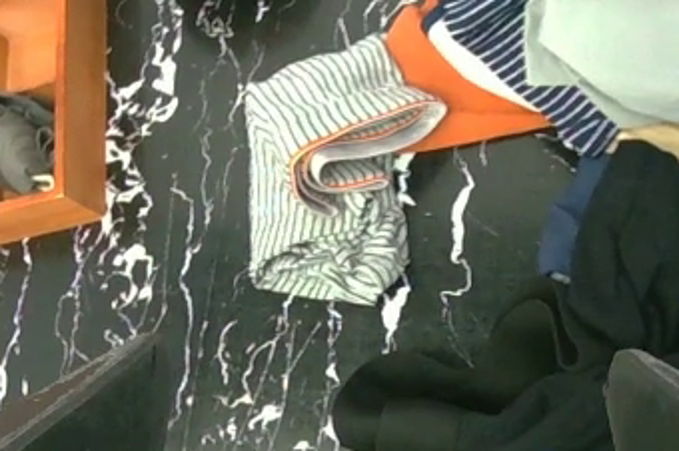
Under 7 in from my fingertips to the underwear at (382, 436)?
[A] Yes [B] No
B
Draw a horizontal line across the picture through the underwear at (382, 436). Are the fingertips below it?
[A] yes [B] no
B
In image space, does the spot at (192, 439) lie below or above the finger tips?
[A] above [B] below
B
